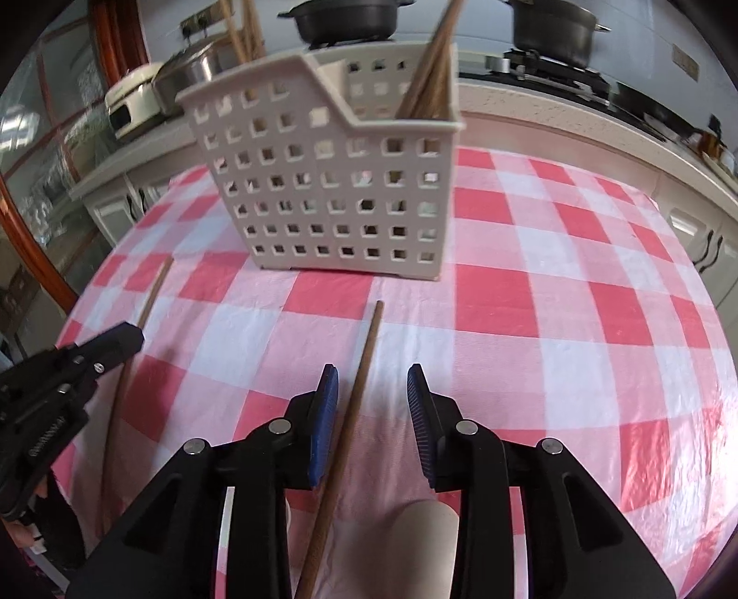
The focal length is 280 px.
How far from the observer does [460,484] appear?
6.7 centimetres

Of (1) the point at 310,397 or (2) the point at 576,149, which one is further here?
(2) the point at 576,149

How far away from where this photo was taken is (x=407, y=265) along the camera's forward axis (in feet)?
0.59

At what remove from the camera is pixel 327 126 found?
0.372 feet

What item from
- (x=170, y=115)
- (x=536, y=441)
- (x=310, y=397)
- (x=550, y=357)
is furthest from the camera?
(x=170, y=115)

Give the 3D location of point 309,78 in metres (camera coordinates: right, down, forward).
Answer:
(-0.027, -0.099, 0.093)

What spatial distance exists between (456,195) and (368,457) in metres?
0.24

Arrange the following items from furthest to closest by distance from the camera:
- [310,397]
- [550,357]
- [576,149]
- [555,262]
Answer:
[576,149] > [555,262] > [550,357] > [310,397]

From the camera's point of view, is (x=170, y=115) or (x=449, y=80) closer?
(x=449, y=80)

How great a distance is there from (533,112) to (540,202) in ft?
0.47

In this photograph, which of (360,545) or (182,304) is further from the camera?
(182,304)

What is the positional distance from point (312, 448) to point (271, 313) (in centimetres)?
12.9

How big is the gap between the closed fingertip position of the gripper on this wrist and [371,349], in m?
0.04

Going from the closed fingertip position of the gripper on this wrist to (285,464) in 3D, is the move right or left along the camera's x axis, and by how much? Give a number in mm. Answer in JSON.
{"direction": "left", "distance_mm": 25}

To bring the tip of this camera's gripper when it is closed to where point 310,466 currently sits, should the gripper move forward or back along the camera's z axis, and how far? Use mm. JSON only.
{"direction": "back", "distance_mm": 61}

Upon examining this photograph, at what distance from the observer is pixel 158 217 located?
32.2cm

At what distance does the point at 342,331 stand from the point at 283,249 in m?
0.08

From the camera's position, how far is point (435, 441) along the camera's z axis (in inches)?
2.95

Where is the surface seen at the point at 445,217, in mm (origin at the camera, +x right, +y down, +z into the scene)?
(40, -47, 145)

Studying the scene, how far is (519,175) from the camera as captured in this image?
0.28m

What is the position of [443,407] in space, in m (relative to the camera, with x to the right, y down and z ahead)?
(0.025, 0.035, 0.091)

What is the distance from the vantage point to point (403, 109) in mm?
133

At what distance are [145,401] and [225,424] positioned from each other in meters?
0.08

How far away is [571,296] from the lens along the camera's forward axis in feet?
0.56

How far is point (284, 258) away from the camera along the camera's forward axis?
0.20 metres

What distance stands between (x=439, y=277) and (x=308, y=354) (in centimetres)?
10.2

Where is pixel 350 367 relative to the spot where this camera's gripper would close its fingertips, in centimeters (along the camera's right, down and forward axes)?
(-1.3, -0.1, 2.8)
